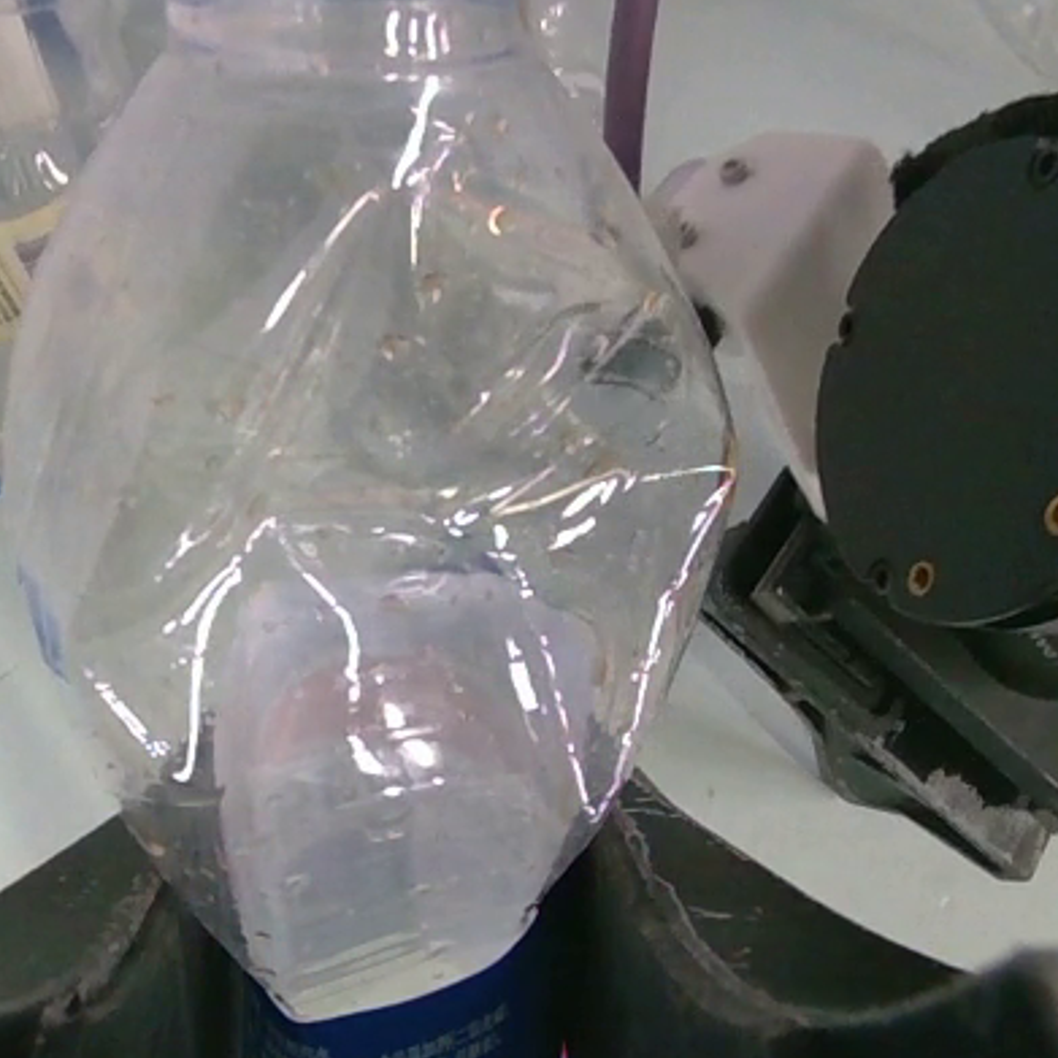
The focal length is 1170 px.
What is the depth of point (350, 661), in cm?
8.5
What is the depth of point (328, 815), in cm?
8.4
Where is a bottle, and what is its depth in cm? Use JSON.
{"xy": [369, 434], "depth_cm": 8.6}
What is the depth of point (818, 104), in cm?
40.9
